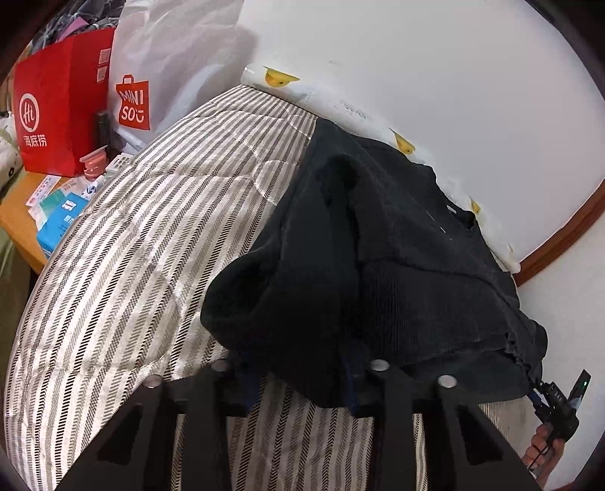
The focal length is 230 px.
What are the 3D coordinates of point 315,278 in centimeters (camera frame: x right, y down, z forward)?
(0.7, 0.8, 10.1)

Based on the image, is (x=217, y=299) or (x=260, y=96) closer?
(x=217, y=299)

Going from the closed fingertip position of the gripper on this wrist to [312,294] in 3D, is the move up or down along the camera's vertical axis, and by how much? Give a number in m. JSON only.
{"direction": "up", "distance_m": 0.021}

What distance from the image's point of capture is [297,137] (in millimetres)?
247

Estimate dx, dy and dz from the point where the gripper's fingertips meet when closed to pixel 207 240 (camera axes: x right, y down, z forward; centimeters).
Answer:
(-5.5, -4.7, 0.1)

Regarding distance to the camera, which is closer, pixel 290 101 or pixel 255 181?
pixel 255 181

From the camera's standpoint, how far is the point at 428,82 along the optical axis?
0.27m

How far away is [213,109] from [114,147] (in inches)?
9.72

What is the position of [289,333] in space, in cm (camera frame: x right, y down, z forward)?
(-0.5, 3.1, 9.6)

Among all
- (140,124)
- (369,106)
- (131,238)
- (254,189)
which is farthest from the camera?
(369,106)

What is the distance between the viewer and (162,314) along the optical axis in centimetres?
9.9

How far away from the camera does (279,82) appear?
0.28 meters

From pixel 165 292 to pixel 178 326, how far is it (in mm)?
20

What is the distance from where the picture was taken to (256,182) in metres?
0.18

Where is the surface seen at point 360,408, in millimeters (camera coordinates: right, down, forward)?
(20, 49, 65)

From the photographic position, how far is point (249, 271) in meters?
0.11

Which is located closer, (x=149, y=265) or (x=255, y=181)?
(x=149, y=265)

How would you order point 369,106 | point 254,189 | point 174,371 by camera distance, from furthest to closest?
1. point 369,106
2. point 254,189
3. point 174,371

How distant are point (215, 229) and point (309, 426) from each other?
0.13 meters

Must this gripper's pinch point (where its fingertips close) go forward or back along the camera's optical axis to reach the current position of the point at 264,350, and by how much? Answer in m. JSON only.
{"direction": "back", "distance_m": 0.035}

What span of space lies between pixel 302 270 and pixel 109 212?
12.6 centimetres

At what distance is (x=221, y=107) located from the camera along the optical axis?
0.22 metres

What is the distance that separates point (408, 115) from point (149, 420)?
482 mm

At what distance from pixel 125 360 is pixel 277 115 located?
0.30 m

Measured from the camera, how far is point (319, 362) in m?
0.10

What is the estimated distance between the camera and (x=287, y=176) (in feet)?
0.65

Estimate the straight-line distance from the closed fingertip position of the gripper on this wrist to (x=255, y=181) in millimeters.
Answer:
116
